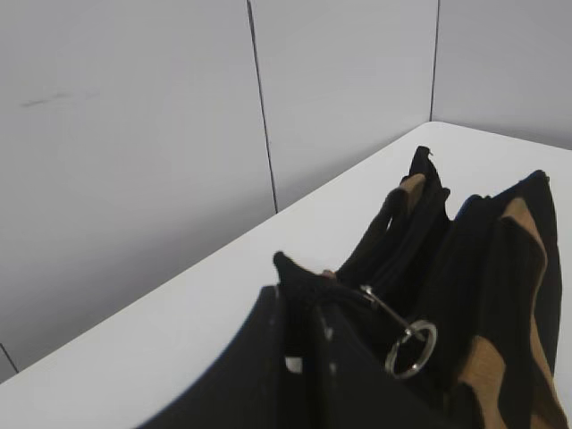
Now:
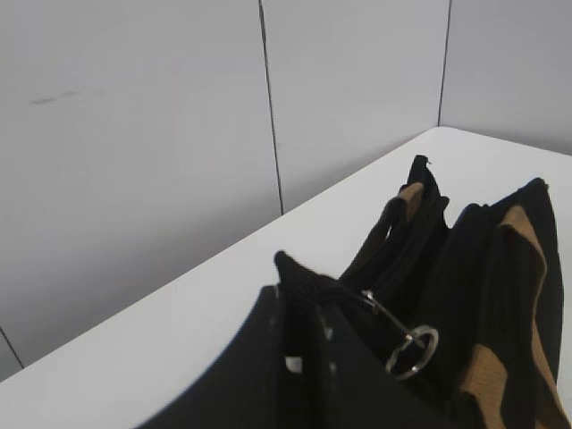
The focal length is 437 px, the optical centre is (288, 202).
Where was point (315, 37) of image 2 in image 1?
[306, 34]
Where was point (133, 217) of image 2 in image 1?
[128, 218]
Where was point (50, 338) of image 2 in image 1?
[48, 341]
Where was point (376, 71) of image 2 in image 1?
[368, 67]
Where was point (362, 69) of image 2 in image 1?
[354, 65]
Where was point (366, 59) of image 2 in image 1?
[358, 55]
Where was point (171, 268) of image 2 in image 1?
[167, 268]
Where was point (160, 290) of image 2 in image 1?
[157, 291]
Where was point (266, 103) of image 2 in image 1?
[259, 101]
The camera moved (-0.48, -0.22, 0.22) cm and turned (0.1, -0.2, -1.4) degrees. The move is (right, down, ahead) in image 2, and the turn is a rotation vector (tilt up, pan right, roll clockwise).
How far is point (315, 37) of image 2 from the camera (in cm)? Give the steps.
Match in image 1: (306, 34)
Lens distortion: small
Without the rotation = (306, 34) rotated by (-0.1, 0.2, 1.4) degrees = (312, 35)
Disparity in x = 312 - 315 = -3 px, too small to triangulate
Depth ≈ 58.0 cm
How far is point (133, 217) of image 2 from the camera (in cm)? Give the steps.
Match in image 1: (128, 218)
Lens distortion: small
Without the rotation = (128, 218) rotated by (-0.1, 0.2, 1.4) degrees = (129, 215)
Disparity in x = 129 - 133 = -4 px, too small to triangulate
Depth ≈ 52.0 cm
